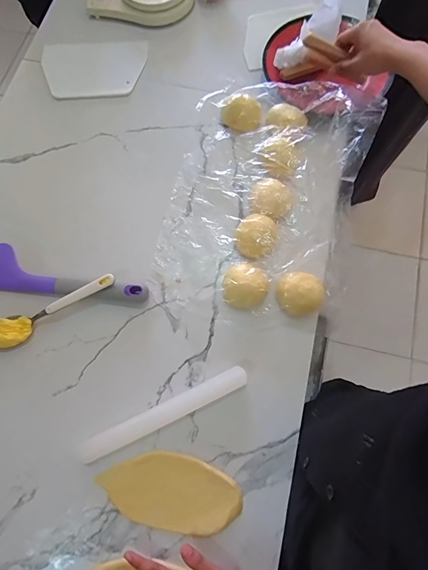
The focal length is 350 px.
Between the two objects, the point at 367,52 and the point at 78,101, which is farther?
the point at 78,101

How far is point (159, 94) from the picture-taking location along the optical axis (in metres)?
0.603

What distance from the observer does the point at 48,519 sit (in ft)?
1.389

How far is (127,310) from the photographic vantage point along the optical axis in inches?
19.58

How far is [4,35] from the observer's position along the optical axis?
78.90 inches

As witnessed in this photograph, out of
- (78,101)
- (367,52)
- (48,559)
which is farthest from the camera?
(78,101)

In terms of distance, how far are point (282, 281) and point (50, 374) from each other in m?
0.340

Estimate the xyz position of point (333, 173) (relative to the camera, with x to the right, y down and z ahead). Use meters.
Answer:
(0.163, -0.152, 0.474)

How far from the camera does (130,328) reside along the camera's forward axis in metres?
0.494

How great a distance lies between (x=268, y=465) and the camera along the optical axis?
43.6 centimetres

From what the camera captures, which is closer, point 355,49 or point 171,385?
point 171,385

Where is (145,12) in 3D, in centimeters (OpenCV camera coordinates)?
(-12.3, -49.4, 63.0)

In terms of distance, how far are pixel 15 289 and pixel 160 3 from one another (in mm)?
553

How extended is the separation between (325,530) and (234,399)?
0.197 m

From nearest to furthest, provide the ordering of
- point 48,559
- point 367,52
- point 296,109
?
point 48,559 < point 367,52 < point 296,109

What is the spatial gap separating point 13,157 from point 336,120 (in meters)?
0.511

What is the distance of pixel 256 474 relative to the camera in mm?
433

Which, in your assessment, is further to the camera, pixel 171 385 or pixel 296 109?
pixel 296 109

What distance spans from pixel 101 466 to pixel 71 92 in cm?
60.1

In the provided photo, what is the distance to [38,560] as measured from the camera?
1.352 ft

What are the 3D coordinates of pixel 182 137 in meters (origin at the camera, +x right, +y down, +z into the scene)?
(-0.053, -0.246, 0.580)

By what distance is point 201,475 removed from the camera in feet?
1.409
